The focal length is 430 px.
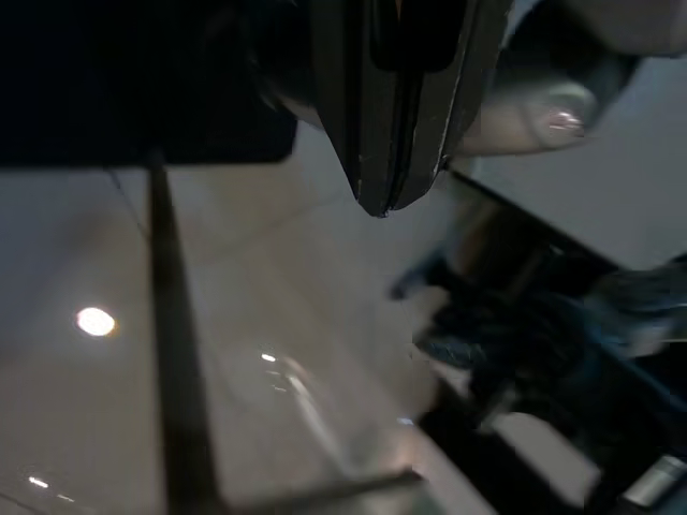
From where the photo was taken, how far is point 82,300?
3.034ft

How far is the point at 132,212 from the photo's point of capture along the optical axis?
891 millimetres

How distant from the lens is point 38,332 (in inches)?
35.94
